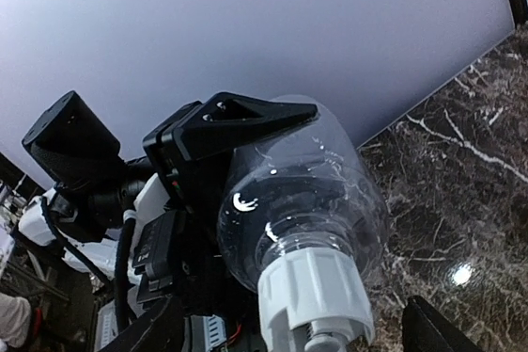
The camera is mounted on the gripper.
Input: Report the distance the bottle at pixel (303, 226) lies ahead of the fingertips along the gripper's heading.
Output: approximately 20 millimetres
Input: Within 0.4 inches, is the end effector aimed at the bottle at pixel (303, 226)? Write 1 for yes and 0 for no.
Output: 0
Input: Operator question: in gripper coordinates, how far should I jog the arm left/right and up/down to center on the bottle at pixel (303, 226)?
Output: 3 millimetres right and 21 millimetres up
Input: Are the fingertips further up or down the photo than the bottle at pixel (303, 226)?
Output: down
